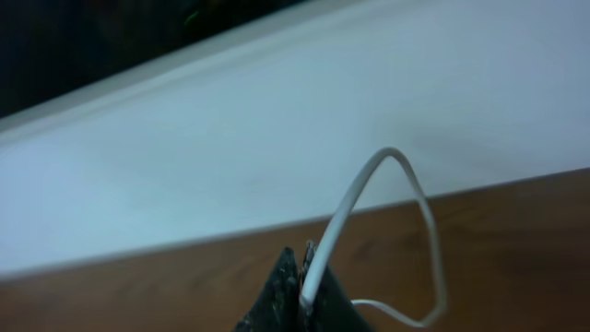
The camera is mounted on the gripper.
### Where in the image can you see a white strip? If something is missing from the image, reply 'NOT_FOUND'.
(x=276, y=138)

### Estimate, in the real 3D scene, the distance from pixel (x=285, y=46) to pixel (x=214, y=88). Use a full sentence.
Pixel (x=214, y=88) lies at a distance from pixel (x=285, y=46) of about 11.6 cm.

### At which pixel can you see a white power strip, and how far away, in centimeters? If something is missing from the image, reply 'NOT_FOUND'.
NOT_FOUND

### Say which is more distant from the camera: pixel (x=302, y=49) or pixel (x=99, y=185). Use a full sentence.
Given pixel (x=302, y=49) and pixel (x=99, y=185), the farther one from the lens is pixel (x=99, y=185).

